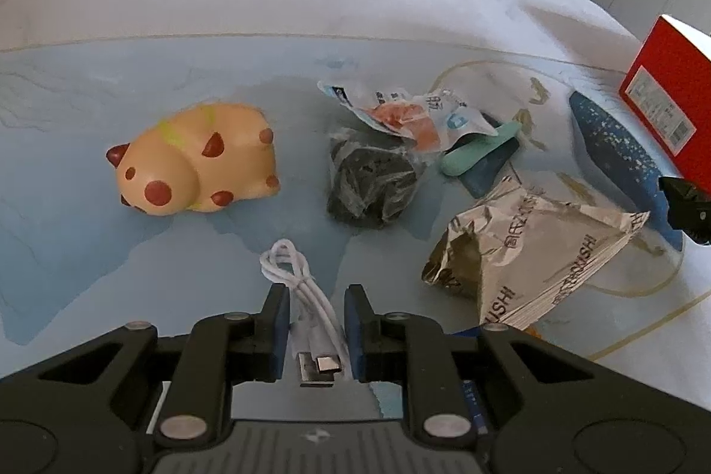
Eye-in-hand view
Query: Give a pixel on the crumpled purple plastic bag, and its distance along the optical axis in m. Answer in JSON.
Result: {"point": null, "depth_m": null}
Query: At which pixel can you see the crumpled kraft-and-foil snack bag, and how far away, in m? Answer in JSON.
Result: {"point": [530, 249], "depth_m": 0.17}
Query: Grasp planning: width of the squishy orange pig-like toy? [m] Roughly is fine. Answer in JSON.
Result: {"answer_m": 0.05}
